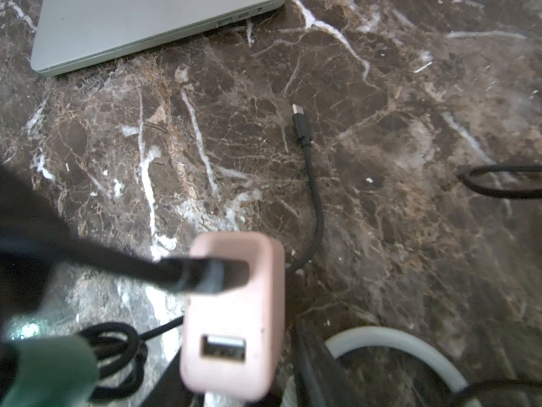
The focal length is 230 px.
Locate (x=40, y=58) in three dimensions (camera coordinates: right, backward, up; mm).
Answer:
(-189, -169, 110)

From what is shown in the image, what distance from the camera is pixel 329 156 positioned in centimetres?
14.0

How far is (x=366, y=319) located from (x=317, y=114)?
0.112 meters

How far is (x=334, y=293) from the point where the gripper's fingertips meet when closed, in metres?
0.047

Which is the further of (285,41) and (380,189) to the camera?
(285,41)

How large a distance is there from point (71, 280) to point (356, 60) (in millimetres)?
226

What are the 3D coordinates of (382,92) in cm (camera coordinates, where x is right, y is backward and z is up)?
(6.9, -14.9, 6.5)

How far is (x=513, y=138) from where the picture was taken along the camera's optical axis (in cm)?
13.5

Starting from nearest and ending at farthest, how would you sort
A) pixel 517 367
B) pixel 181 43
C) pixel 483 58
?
pixel 517 367 → pixel 483 58 → pixel 181 43

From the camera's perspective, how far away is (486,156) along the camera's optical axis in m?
0.134

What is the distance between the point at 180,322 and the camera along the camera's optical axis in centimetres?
12.0

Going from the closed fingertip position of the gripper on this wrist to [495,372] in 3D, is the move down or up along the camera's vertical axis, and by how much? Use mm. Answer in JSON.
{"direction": "down", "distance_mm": 18}

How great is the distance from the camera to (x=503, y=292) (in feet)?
0.380

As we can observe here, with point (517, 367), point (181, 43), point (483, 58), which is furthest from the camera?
point (181, 43)

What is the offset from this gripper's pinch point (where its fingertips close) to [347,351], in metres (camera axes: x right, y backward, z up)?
(0.042, -0.013, -0.013)

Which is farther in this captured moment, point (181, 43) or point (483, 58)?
point (181, 43)

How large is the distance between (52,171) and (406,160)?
239 mm

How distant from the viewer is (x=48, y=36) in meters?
0.175

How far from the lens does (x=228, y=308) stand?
0.061 meters

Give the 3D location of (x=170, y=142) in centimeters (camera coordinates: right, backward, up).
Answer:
(-7.0, -15.2, 4.0)

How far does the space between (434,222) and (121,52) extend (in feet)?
0.786

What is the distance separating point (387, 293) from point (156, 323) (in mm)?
122

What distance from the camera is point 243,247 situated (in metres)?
0.065

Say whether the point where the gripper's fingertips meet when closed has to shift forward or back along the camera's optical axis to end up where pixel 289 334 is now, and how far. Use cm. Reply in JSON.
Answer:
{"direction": "forward", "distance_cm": 2.1}

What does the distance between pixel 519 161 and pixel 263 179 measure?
0.443 ft

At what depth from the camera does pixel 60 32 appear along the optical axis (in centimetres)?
17.5

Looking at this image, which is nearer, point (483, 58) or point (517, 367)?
point (517, 367)
